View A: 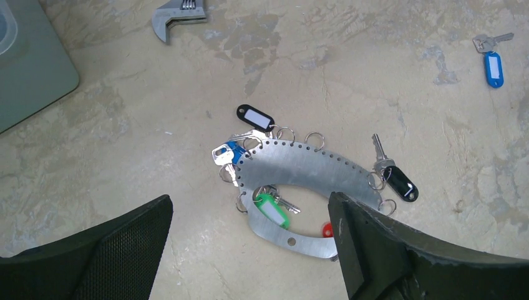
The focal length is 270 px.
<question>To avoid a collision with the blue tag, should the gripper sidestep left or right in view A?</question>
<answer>left</answer>
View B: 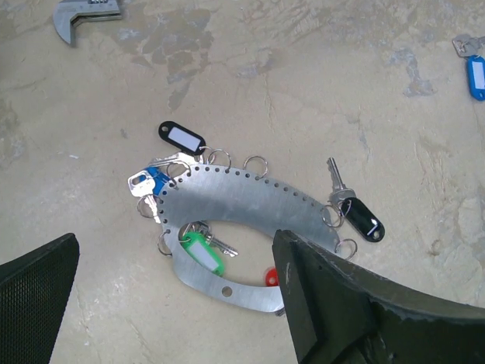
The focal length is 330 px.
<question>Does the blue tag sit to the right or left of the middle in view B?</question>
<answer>right</answer>
